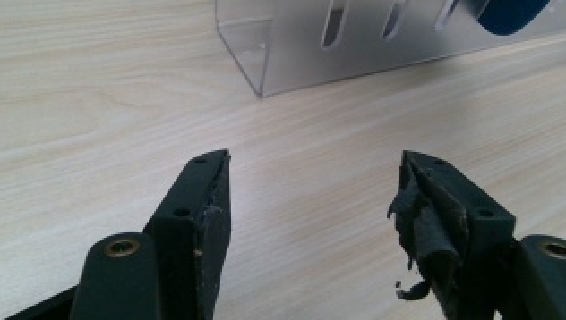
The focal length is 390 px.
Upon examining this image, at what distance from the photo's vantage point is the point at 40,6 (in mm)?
219

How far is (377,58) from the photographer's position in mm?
226

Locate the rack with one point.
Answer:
(369,33)

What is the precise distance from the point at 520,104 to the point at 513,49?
0.065m

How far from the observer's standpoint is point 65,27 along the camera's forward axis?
21.3 centimetres

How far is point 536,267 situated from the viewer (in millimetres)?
63

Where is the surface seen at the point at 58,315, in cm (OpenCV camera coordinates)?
(-3.8, 2.7, 6.5)

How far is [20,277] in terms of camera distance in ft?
0.431

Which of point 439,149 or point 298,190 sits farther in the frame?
point 439,149

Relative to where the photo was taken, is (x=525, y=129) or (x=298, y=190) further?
(x=525, y=129)

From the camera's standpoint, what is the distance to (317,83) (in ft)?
0.721

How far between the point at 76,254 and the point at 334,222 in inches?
4.01

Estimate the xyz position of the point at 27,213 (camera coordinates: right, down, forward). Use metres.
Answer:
(-0.097, 0.020, 0.145)

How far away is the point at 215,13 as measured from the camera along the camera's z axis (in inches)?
9.01

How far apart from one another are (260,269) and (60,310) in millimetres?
91

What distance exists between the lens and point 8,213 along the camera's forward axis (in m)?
0.144

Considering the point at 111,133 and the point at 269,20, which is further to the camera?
the point at 269,20

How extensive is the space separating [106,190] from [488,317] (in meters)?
0.140
